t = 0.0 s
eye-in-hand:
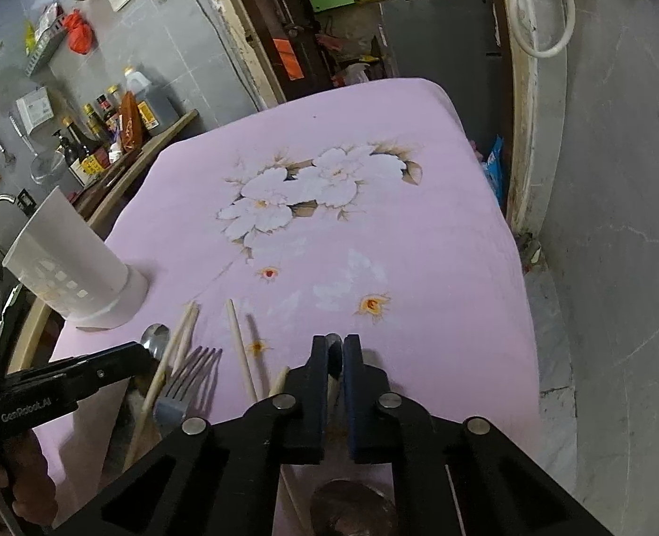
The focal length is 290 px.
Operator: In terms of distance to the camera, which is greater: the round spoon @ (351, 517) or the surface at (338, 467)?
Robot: surface at (338, 467)
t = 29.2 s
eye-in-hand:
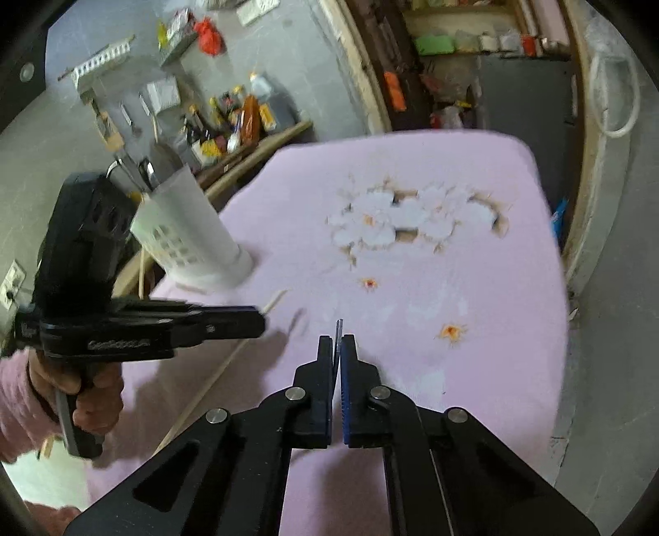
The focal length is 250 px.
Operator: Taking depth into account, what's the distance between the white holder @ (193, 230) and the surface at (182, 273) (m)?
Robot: 0.081
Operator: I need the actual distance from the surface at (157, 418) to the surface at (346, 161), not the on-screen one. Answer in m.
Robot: 0.413
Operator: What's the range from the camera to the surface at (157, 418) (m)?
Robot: 0.160
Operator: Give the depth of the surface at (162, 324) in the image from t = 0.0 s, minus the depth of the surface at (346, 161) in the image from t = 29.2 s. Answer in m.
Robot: -0.179
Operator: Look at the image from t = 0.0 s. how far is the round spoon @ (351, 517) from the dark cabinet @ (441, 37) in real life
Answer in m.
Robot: 1.174
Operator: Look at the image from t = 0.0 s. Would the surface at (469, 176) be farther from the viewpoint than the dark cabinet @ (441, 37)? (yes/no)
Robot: No
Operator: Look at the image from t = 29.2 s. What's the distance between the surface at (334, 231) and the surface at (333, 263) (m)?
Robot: 0.049
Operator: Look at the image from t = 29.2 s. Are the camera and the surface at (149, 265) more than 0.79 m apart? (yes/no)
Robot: No
